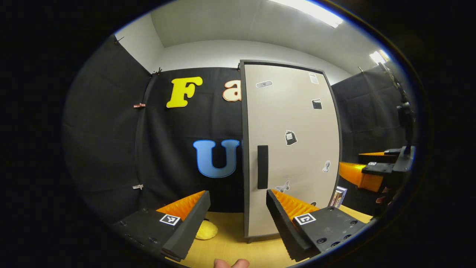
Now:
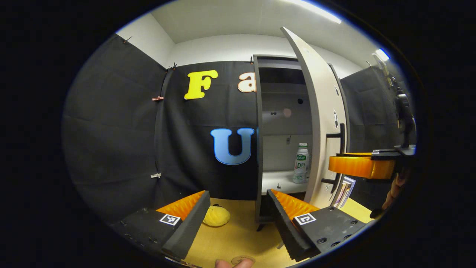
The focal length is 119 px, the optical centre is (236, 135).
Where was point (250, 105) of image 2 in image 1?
[235, 115]
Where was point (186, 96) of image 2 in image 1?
[168, 105]
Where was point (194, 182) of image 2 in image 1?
[177, 195]
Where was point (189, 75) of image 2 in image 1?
[173, 81]
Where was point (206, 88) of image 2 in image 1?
[189, 95]
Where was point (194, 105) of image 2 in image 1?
[176, 114]
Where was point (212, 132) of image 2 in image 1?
[195, 144]
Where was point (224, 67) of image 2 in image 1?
[209, 74]
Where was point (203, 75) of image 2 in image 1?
[188, 82]
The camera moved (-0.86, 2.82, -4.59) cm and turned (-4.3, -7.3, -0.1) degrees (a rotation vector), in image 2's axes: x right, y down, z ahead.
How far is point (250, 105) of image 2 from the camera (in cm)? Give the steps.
Same point in image 1: (235, 115)
Lens distortion: too large to triangulate
Depth: about 88.9 cm
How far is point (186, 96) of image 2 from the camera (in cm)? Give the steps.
Same point in image 1: (168, 105)
Lens distortion: too large to triangulate
Depth: about 90.2 cm
